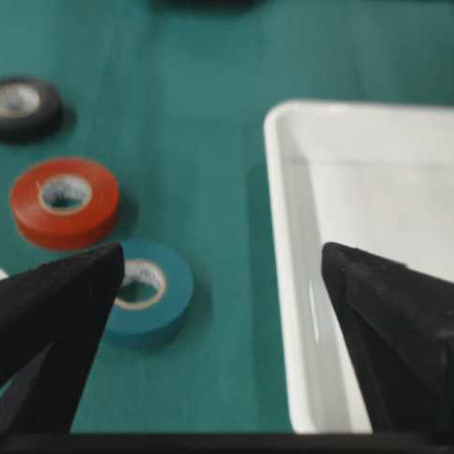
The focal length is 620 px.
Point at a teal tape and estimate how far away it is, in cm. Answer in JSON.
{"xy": [142, 323], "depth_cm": 35.8}
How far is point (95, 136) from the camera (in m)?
0.495
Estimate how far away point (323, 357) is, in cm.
37.0
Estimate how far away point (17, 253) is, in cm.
40.9
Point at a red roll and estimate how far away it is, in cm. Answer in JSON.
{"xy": [64, 200], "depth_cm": 44.4}
